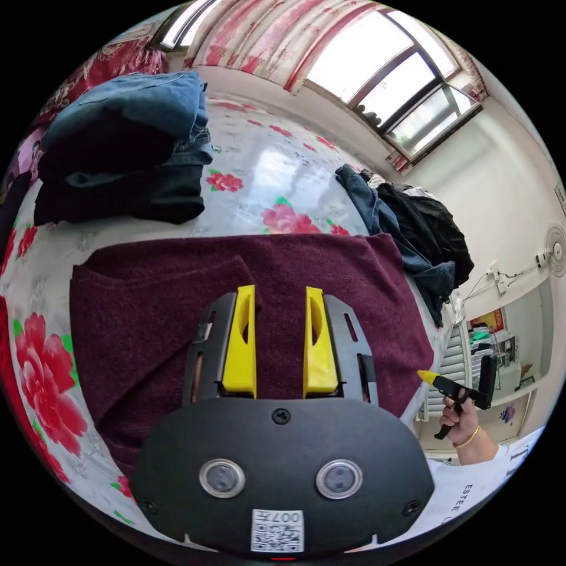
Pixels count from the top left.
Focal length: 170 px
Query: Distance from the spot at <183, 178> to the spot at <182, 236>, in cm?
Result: 10.3
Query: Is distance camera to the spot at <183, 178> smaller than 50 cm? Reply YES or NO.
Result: YES.
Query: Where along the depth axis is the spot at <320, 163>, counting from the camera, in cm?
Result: 60.7
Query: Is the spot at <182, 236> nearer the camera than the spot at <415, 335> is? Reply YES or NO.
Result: YES.
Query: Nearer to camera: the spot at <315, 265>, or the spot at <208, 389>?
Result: spot at <208, 389>
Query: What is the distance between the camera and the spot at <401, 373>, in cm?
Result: 27.7
